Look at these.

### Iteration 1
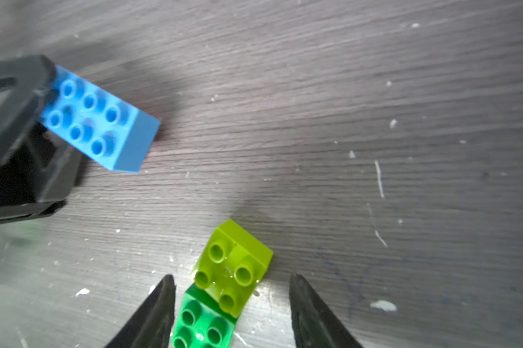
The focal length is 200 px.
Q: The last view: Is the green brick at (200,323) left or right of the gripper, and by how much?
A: It's 0.8 in left.

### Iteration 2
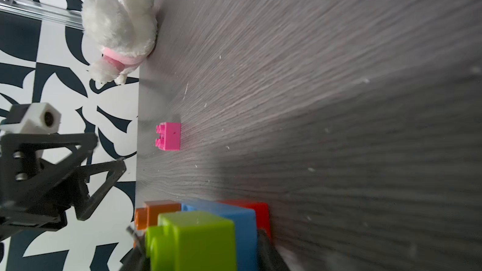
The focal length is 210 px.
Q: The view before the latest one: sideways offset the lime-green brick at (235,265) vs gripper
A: Roughly 0.1 in left.
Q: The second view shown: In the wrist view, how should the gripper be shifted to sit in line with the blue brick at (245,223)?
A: That's 0.5 in right and 0.6 in up.
